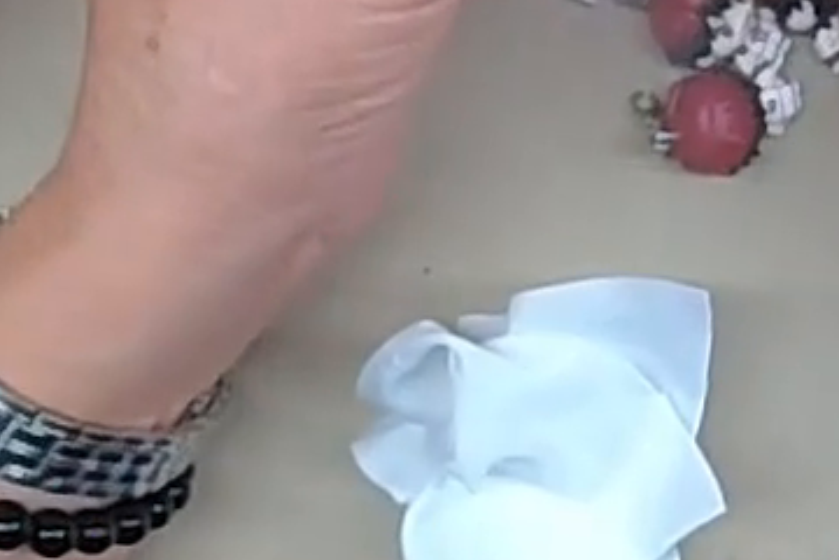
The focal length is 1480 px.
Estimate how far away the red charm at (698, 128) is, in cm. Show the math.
Endpoints: (633, 110), (763, 110)
Real span ≈ 2.6 cm
Span in pixels = 763 - 633 = 130 px
Distance from the camera = focal length * real span / span in pixels = 1480 * 2.6 / 130 = 29.6 cm
